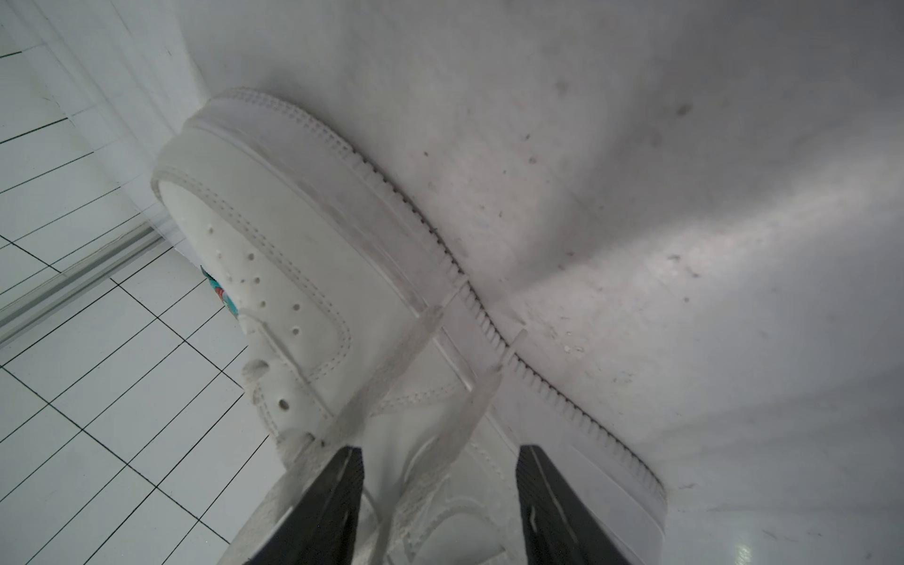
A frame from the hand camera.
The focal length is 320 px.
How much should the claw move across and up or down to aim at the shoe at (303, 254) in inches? 1.8 in left and 2.0 in up should do it.
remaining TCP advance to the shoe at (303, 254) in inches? About 1.3 in, forward only.
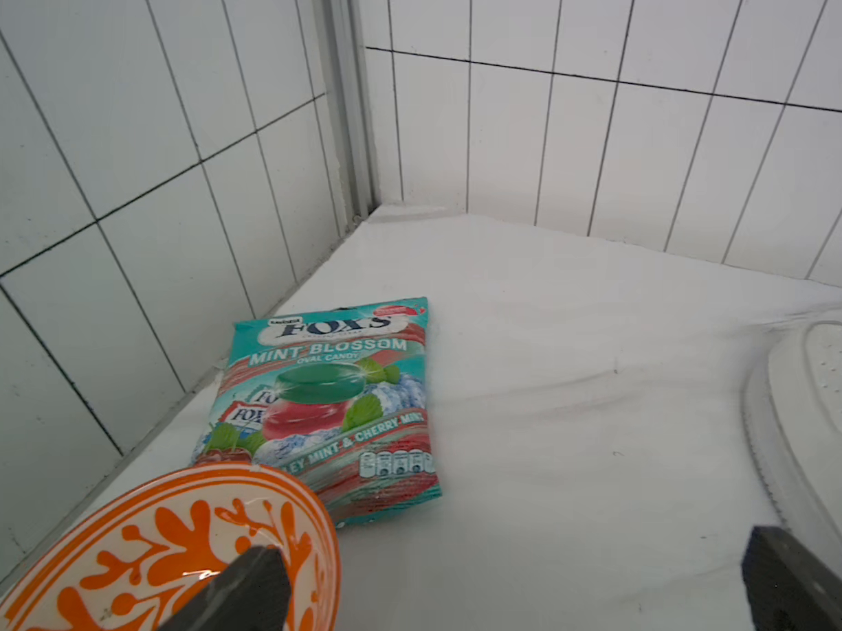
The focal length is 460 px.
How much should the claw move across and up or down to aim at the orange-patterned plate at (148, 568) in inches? 5.4 in left and 3.4 in down should do it.
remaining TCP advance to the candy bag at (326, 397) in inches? About 5.6 in, forward only.
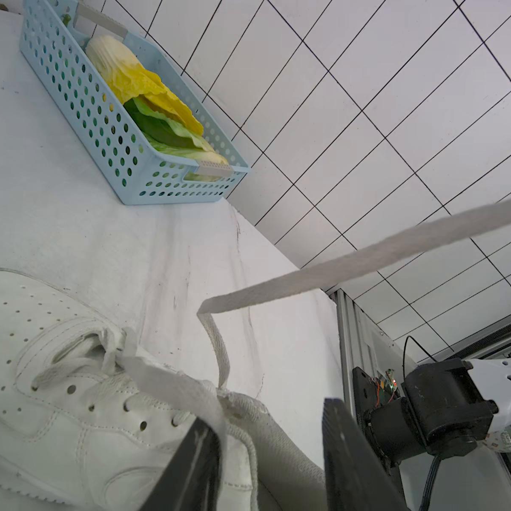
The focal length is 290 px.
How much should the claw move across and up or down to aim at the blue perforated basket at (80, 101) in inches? 7.9 in left and 3.5 in up should do it.
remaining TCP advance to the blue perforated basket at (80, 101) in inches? About 12.1 in, forward only.
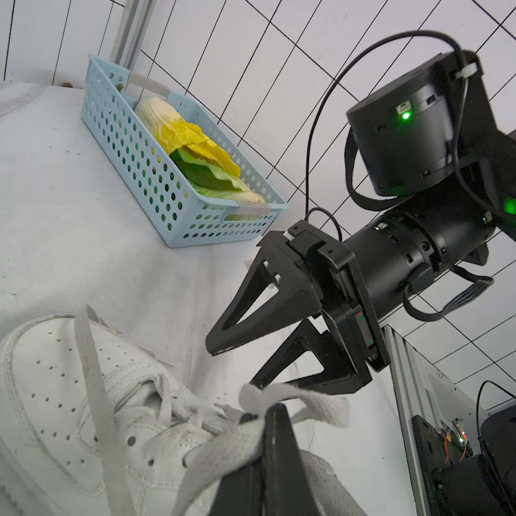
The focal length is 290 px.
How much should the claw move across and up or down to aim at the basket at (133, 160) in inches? 5.6 in left and 1.1 in up should do it.
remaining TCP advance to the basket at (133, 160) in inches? About 12.3 in, forward only.
